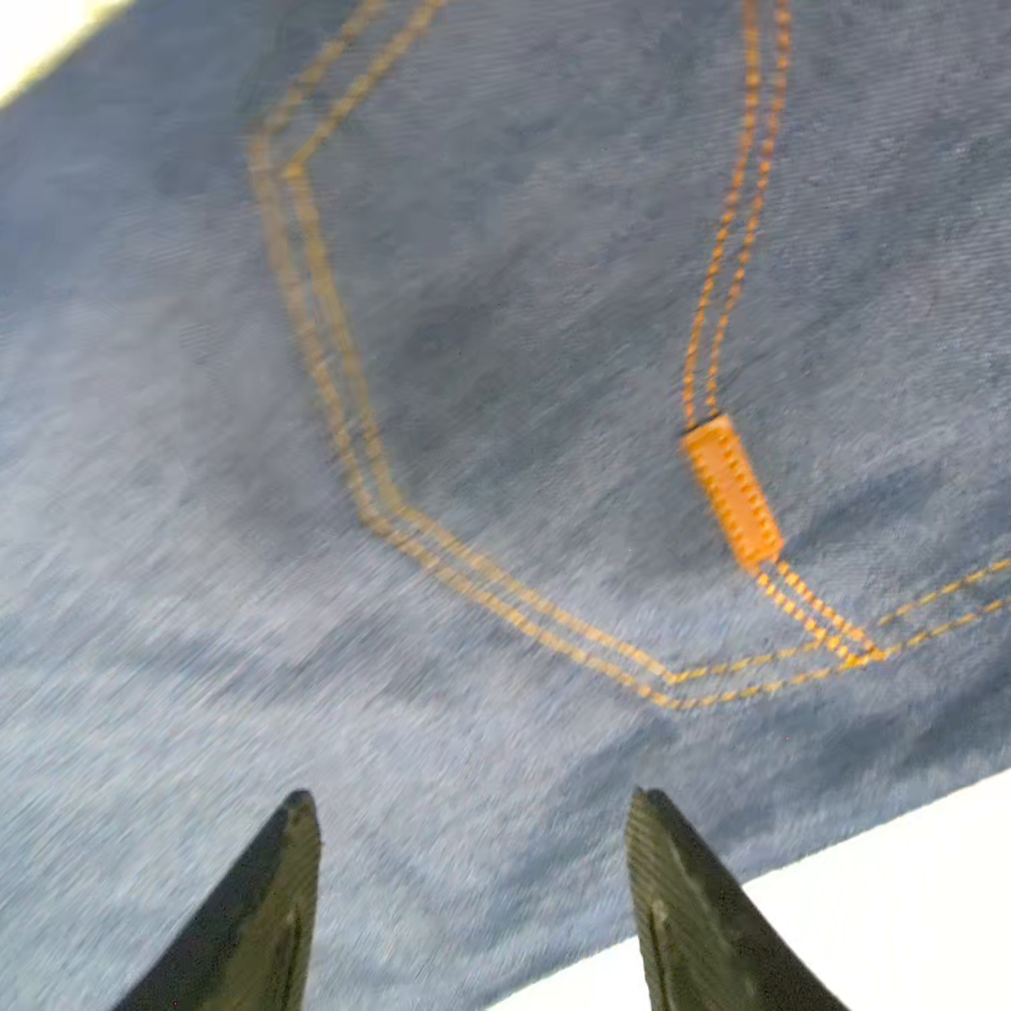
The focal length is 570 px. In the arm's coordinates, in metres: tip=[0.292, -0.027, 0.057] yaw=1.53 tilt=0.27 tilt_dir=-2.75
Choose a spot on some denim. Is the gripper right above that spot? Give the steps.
Denim: pixel (47, 612)
Where the gripper would land: (485, 669)
Gap right in the image ≈ -0.119 m
Gap up in the image ≈ 0.008 m
Image right, in the arm's axes = (cos(yaw), sin(yaw)) = (cos(1.53), sin(1.53)) = (0.041, 0.999)
Image up, in the arm's axes = (-sin(yaw), cos(yaw)) = (-0.999, 0.041)
Move = gap right * image right + gap up * image up = -0.119 * (0.041, 0.999) + 0.008 * (-0.999, 0.041) = (-0.013, -0.119) m
New position = tip + move = (0.292, -0.027) + (-0.013, -0.119) = (0.279, -0.146) m
Length of the move = sqrt((-0.013)^2 + (-0.119)^2) = 0.120 m
Lined up (within 0.02 m)? 0.120 >= 0.02, so no
